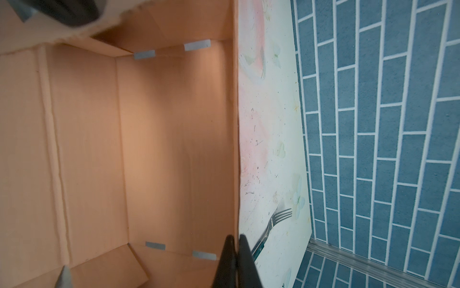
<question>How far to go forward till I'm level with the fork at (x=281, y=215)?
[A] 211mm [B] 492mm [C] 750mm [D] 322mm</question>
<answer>[A]</answer>
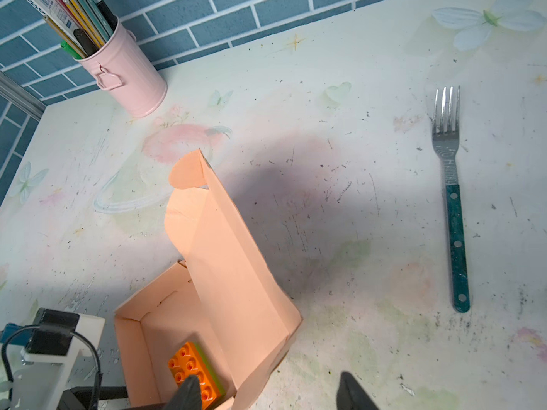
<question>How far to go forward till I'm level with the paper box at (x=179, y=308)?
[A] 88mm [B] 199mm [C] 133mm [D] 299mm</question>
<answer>[B]</answer>
